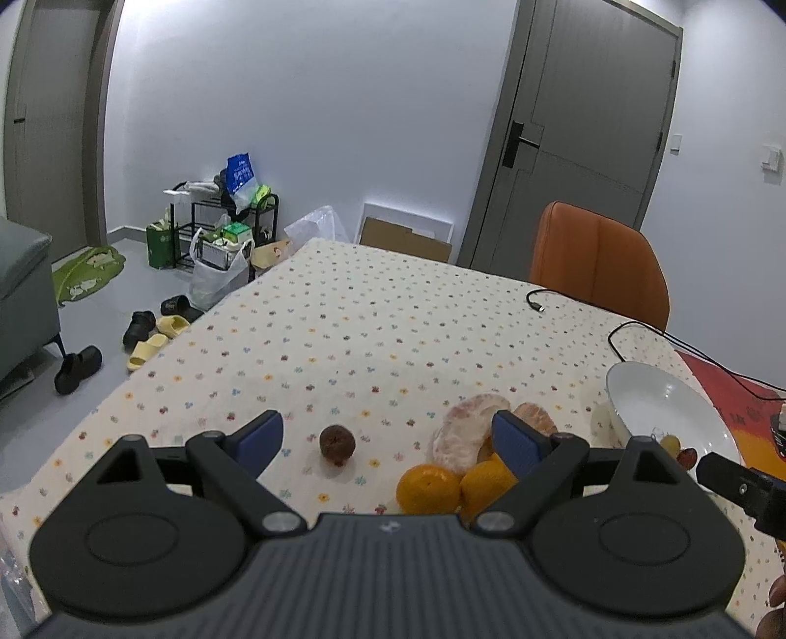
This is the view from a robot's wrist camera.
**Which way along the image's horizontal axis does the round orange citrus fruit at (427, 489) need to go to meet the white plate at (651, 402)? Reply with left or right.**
right

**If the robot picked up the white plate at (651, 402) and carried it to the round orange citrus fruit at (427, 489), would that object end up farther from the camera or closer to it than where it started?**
closer

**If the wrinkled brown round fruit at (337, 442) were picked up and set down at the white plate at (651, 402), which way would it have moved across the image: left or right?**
right

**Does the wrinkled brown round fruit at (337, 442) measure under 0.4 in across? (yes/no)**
no

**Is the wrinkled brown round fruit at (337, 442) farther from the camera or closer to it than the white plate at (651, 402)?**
closer

